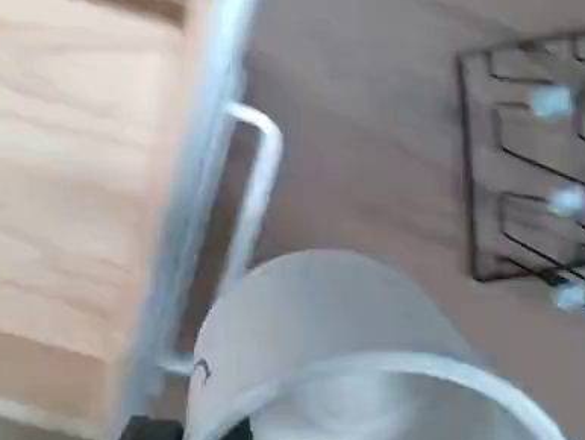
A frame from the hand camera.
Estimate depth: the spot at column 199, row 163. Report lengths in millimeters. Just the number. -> 280
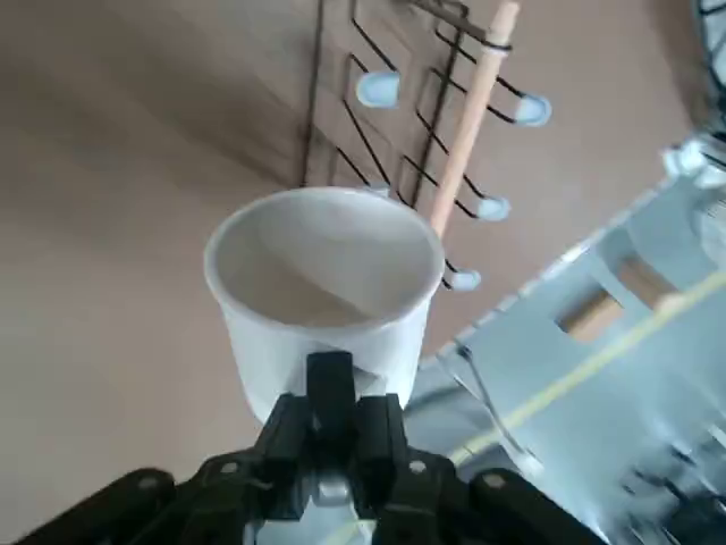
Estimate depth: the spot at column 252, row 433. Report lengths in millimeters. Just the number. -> 711
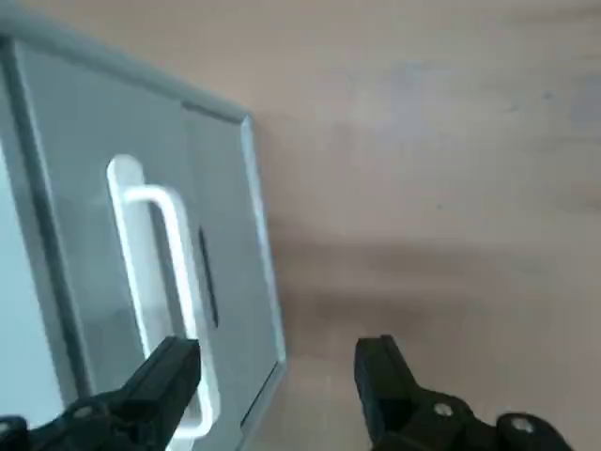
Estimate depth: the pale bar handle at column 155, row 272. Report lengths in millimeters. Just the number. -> 235
